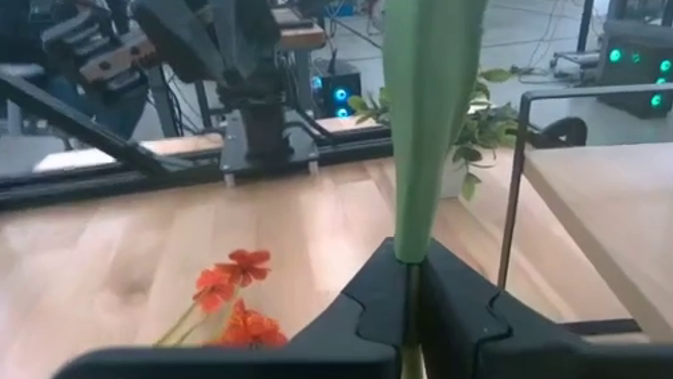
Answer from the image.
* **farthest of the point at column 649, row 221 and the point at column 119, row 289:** the point at column 119, row 289
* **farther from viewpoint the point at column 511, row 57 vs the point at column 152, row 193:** the point at column 511, row 57
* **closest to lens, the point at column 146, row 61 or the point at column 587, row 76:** the point at column 146, row 61
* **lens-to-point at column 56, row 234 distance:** 484 millimeters
